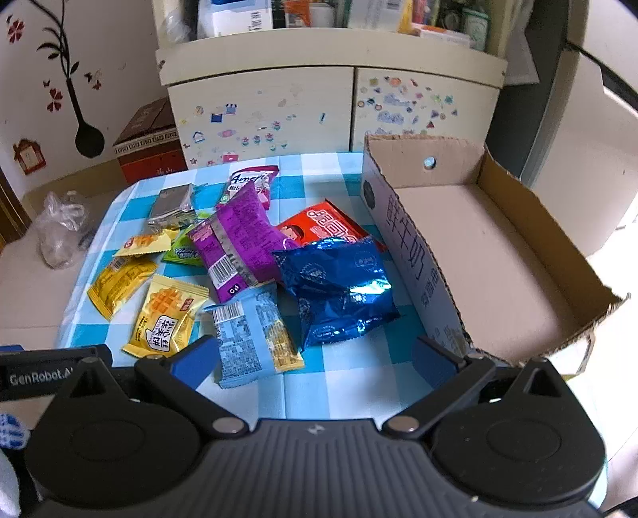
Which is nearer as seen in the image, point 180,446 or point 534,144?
point 180,446

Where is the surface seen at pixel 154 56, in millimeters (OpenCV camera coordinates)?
(-464, -608, 595)

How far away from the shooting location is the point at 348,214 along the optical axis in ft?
1.147

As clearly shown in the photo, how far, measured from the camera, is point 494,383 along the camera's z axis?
0.245 feet

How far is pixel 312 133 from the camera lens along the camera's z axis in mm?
417

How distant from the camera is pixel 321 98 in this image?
0.374m

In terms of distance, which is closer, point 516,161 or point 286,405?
point 286,405

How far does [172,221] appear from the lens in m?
0.319

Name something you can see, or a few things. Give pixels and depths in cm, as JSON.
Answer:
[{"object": "light blue packet", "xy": [255, 331], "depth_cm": 23.3}, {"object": "open cardboard box", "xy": [498, 255], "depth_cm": 29.3}, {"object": "cream cabinet", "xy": [330, 112], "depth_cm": 39.3}, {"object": "dark blue foil packet", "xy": [338, 291], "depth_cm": 21.9}]

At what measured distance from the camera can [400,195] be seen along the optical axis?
36.0 centimetres

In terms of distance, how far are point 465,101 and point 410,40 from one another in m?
0.144

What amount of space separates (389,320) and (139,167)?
0.628 metres

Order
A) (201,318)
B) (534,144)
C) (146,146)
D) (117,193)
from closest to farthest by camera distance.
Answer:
(201,318)
(534,144)
(146,146)
(117,193)

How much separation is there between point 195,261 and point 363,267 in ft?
0.575

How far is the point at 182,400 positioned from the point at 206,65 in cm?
40.4

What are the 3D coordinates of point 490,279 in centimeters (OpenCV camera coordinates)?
(18.4, 1.1, 27.4)

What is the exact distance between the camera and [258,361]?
22.2 cm

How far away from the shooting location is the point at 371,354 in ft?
0.778
